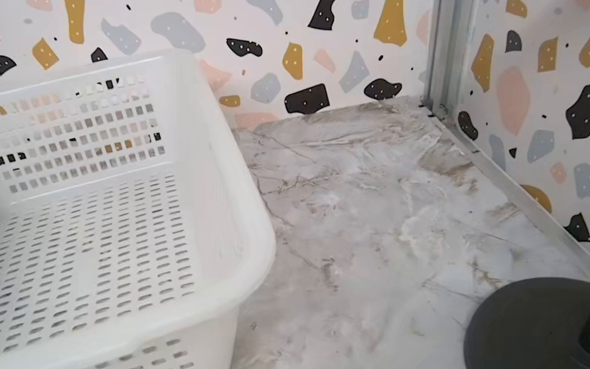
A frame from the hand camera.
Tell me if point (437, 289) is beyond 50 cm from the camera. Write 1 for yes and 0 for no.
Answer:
0
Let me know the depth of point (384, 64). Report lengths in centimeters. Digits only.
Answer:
55.0
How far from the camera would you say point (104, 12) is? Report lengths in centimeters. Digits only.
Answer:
46.4
